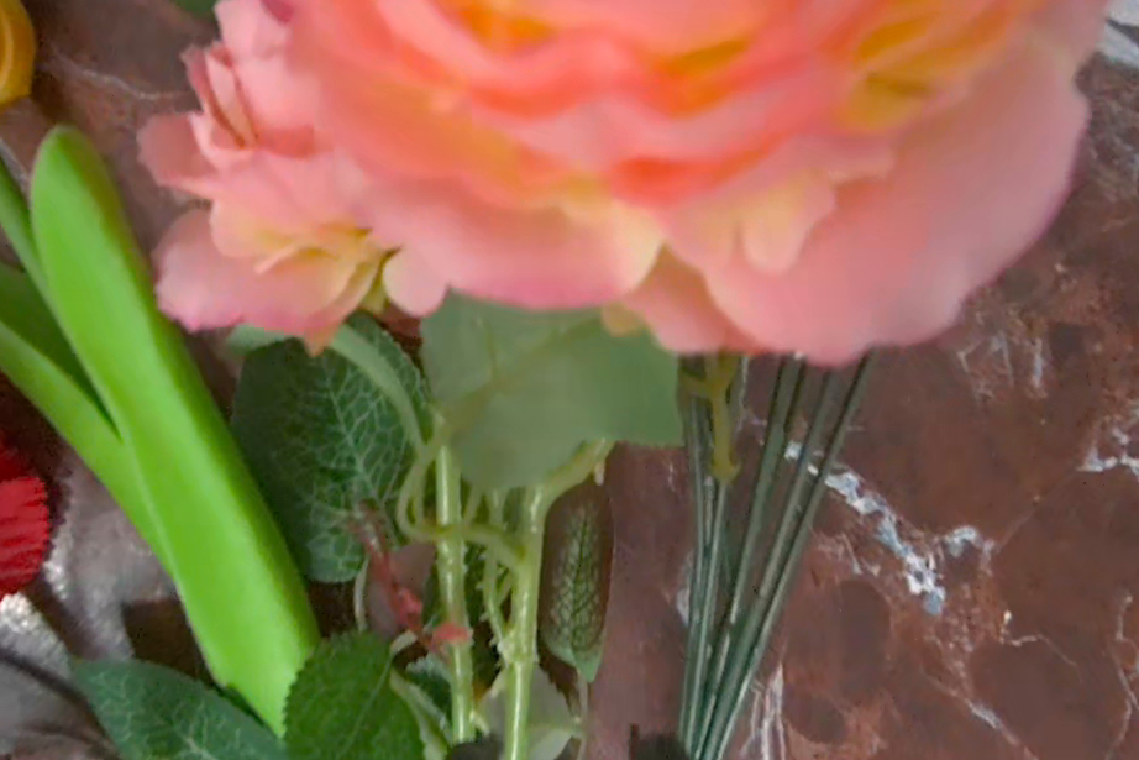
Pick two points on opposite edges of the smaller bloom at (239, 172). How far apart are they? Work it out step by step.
True size ≈ 3.6 cm
Edges: (197, 49), (293, 332)
Size in pixels = √((293 - 197)² + (332 - 49)²) = 299 px
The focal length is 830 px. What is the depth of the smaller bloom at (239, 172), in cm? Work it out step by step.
Depth = focal length · true size / size in pixels = 830 · 3.6 / 299 = 10.0 cm
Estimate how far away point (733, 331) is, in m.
0.064
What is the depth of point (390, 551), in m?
0.149
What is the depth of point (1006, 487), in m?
0.182
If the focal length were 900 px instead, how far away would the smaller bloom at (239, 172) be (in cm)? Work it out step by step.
Depth = focal length · true size / size in pixels = 900 · 3.6 / 299 = 10.8 cm
